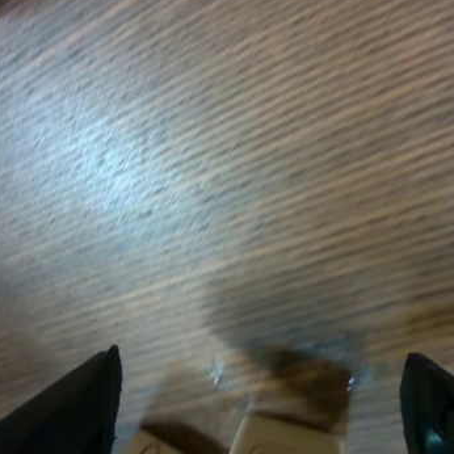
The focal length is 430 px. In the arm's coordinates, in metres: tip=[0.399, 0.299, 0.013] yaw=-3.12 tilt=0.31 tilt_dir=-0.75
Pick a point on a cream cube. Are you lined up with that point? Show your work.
Cream cube: at (291, 433)
Spot straight below the gripper: (279, 328)
Gap right in the image ≈ 0.005 m
Gap up in the image ≈ -0.030 m
Image right, in the arm's axes = (cos(yaw), sin(yaw)) = (cos(-3.12), sin(-3.12)) = (-1.000, -0.022)
Image up, in the arm's axes = (-sin(yaw), cos(yaw)) = (0.022, -1.000)
Move = gap right * image right + gap up * image up = 0.005 * (-1.000, -0.022) + (-0.030) * (0.022, -1.000) = (-0.006, 0.030) m
Goal = tip + move = (0.399, 0.299) + (-0.006, 0.030) = (0.393, 0.329) m
Distance to move = sqrt((-0.006)^2 + 0.030^2) = 0.031 m
Lined up (within 0.02 m)? 0.031 >= 0.02, so no
